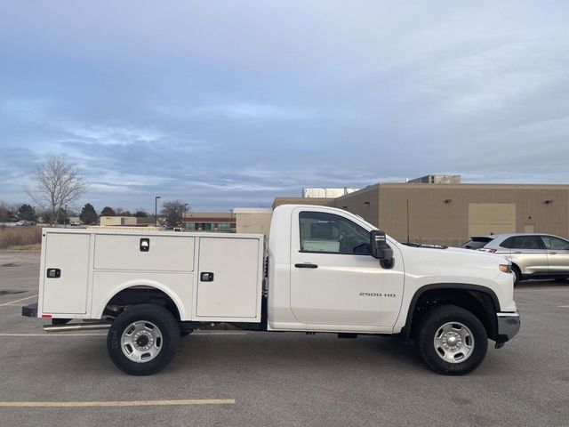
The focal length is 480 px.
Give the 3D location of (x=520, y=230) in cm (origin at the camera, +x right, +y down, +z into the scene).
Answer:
(2114, 155, 4303)

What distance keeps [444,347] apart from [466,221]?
129ft

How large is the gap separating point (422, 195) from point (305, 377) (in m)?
39.3

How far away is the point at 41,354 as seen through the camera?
668 centimetres

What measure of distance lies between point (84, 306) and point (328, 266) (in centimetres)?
295

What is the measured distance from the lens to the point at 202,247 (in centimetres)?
575

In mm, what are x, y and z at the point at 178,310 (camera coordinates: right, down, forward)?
(-1288, 1180, 5824)

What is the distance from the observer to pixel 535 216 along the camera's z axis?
140ft

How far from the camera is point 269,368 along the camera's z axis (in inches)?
240

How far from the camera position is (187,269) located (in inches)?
226

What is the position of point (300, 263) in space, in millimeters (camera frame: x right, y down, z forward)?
(187, 603, 5766)

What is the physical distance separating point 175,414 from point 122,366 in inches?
54.6

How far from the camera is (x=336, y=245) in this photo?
593 cm

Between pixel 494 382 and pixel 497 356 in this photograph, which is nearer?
pixel 494 382

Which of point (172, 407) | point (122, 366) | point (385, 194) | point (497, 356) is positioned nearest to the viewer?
point (172, 407)

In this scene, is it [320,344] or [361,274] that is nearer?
[361,274]

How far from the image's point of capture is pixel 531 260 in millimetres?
14008

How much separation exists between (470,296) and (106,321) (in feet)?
15.1

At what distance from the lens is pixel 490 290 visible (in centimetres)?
584

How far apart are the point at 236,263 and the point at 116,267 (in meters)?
1.42

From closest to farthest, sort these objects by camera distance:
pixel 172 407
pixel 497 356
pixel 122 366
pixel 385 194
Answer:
pixel 172 407 → pixel 122 366 → pixel 497 356 → pixel 385 194

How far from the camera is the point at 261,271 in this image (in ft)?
19.0
